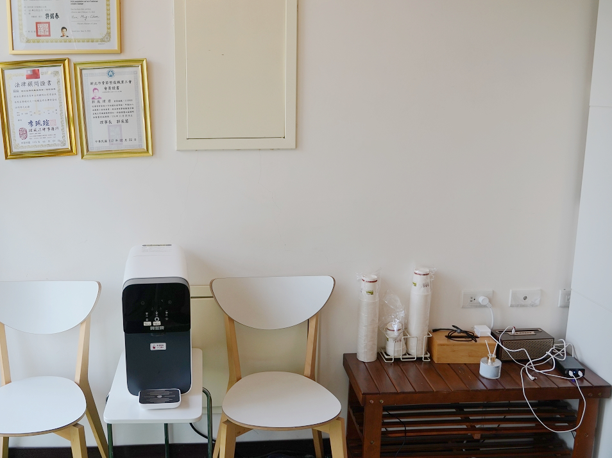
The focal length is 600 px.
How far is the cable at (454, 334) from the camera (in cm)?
221.6
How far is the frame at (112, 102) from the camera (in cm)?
207.2
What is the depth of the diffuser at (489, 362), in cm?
207.6
